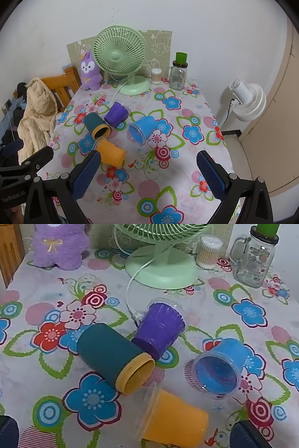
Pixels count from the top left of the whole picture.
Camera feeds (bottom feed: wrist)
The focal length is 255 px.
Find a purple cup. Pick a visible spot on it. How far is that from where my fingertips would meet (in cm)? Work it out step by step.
Where the fingertips would meet: at (121, 410), depth ~ 13.1 cm
Purple cup: at (160, 325), depth ~ 38.1 cm
Forward = object depth - fingertip depth = 38.1 - 13.1 = 25.0 cm
Right of the fingertips ~ 5.7 cm
Down from the fingertips ~ -6.3 cm
Distance = sqrt(forward**2 + right**2 + down**2) = sqrt(25.0**2 + 5.7**2 + (-6.3)**2) = 26.4 cm
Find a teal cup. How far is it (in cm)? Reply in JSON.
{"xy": [110, 356], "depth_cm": 34.8}
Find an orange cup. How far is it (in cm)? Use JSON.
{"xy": [174, 423], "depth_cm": 27.9}
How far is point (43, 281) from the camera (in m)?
0.541
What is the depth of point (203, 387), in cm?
37.5
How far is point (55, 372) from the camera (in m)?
0.387
